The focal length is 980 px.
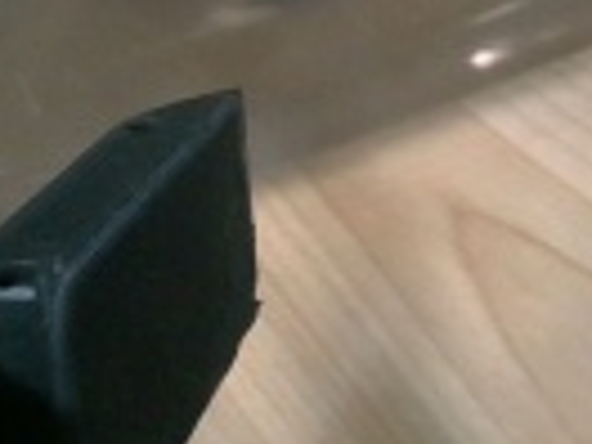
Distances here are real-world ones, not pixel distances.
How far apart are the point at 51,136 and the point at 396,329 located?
0.195 feet

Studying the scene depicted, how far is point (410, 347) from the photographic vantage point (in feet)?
0.401

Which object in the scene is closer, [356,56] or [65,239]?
[65,239]

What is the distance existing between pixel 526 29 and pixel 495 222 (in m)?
0.031

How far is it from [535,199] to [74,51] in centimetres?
7.7

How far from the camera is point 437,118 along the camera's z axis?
0.136 meters

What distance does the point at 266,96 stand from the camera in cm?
14.7

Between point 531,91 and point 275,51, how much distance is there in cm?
4.0

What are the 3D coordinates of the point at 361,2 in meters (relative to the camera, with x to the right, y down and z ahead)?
(0.010, -0.034, 0.149)

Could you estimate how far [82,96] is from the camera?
153mm

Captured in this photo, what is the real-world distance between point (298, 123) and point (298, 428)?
0.043 meters

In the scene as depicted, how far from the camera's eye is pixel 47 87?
0.514ft

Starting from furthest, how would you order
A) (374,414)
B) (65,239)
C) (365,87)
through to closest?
(365,87) → (374,414) → (65,239)

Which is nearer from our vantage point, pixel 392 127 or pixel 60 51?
pixel 392 127

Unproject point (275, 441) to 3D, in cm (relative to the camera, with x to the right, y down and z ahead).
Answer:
(-0.2, 2.6, 12.3)

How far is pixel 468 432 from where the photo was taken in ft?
0.378

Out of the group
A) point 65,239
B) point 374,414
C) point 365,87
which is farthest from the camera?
point 365,87

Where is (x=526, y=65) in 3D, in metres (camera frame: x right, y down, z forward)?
(0.033, -0.022, 0.135)

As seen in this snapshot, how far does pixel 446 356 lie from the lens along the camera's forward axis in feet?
0.394

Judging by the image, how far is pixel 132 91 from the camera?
150mm

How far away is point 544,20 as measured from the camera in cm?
13.8

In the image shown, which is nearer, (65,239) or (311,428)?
(65,239)
